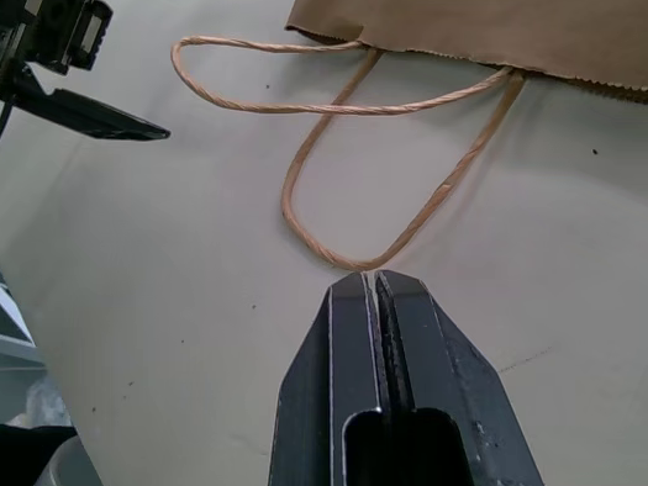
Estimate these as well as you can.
the handles seen at x=351, y=186 camera range	19 centimetres
depth to the surface at x=598, y=173	14 centimetres
farther from viewpoint the surface at x=380, y=339 vs the surface at x=344, y=179	the surface at x=344, y=179
distance from camera to the surface at x=362, y=164	19 centimetres
the surface at x=154, y=165/the surface at x=349, y=392 closer to camera	the surface at x=349, y=392
distance camera to the surface at x=336, y=322	7 centimetres
